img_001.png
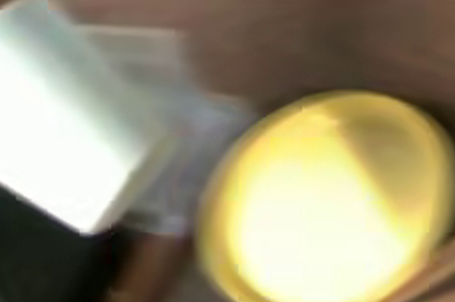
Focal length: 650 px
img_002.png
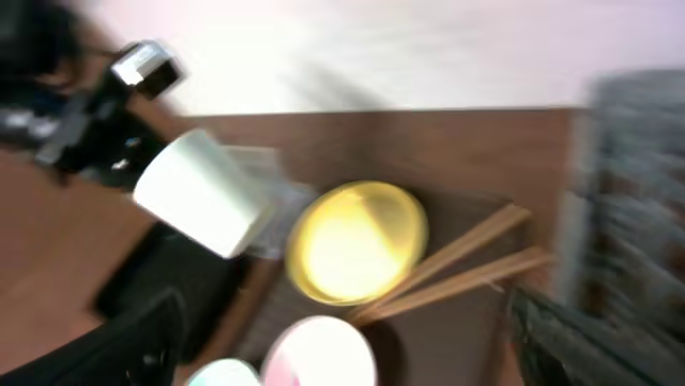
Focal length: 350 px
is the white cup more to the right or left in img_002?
left

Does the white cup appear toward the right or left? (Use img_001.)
left

